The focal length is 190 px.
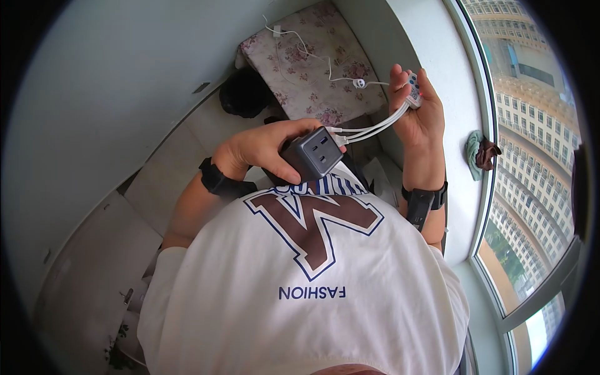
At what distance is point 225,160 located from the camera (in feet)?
0.848

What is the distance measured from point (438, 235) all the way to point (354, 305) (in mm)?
226

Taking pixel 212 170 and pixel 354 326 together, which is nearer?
pixel 354 326

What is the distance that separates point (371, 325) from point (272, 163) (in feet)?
0.684

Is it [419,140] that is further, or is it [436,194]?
[436,194]

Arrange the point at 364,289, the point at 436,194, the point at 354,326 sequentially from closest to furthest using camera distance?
the point at 354,326, the point at 364,289, the point at 436,194

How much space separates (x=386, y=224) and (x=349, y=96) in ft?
1.989

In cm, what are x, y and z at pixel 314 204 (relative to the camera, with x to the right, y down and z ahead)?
(2.3, 1.2, 22.2)

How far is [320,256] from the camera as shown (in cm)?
17.8

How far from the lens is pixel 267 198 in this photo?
230mm

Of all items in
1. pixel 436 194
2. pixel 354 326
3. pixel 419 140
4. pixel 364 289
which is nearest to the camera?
pixel 354 326

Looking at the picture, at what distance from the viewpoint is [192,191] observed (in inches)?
10.61

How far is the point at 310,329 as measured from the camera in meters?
0.136

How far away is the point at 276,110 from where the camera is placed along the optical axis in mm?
1039

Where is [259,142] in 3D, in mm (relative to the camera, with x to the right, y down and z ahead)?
(-45, -65, 234)

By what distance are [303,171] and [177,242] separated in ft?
0.770

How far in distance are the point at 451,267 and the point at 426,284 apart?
76.8 centimetres

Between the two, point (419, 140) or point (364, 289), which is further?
point (419, 140)

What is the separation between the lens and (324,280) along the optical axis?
0.564 feet

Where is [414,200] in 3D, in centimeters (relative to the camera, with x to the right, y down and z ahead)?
(16.0, 0.7, 22.1)

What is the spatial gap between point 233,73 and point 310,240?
0.915 metres

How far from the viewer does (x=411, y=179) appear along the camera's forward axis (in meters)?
0.238

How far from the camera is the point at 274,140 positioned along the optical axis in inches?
9.26
